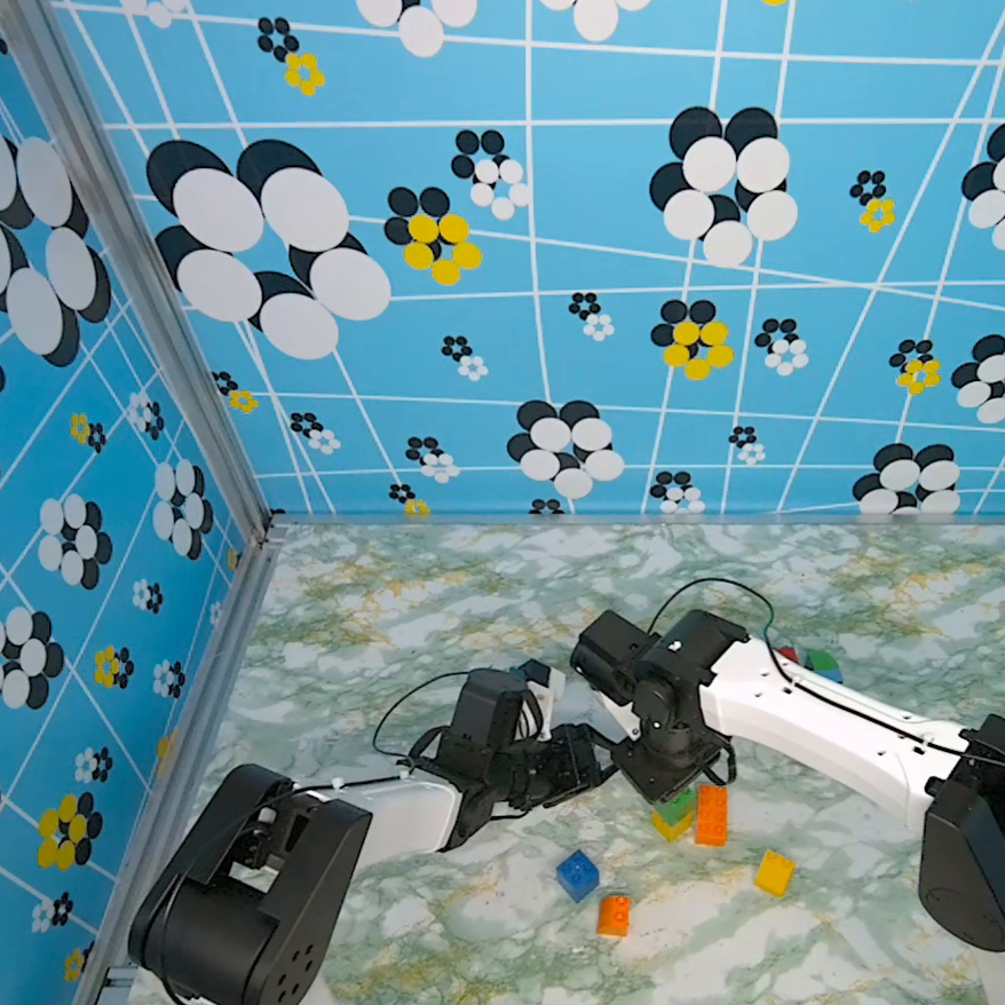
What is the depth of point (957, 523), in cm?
124.5
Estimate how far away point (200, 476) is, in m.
1.128
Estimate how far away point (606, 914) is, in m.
0.863
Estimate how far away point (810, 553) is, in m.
1.190
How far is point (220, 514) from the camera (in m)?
1.184
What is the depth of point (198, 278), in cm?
97.7
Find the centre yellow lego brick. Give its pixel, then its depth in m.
(776, 872), 0.884 m
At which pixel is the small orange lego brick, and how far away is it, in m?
(616, 914), 0.849 m
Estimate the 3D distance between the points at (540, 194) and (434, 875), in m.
0.744
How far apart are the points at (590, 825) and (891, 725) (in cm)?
46.5
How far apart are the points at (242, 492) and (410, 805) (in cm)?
76.4
